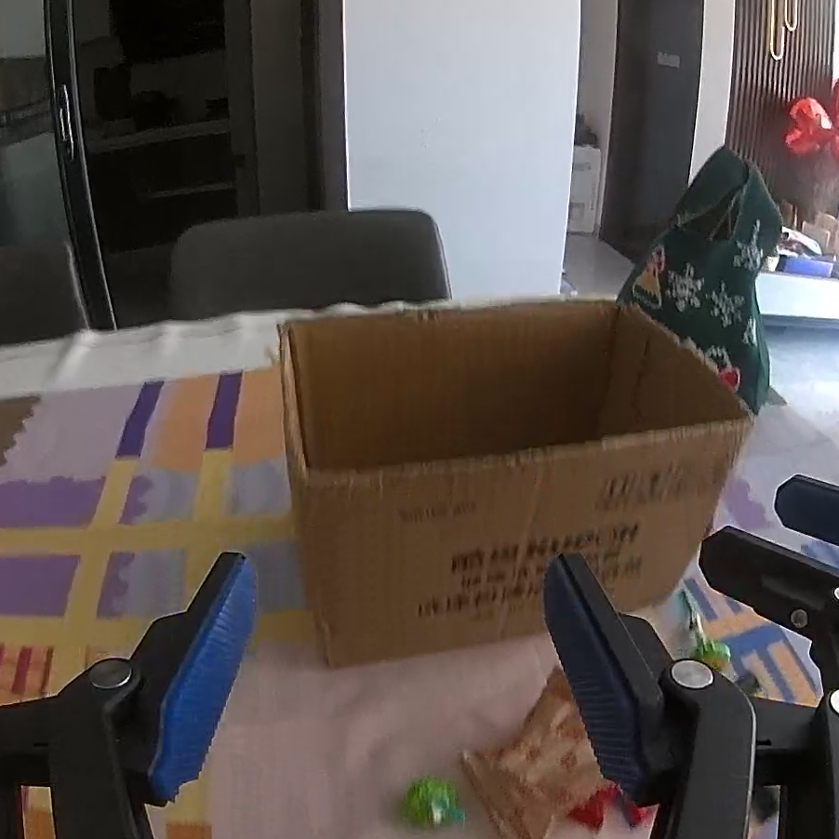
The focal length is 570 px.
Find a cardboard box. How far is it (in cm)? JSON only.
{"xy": [616, 458], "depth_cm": 23.6}
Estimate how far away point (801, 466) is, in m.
0.438
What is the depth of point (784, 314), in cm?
208.6
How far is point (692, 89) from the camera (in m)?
2.258
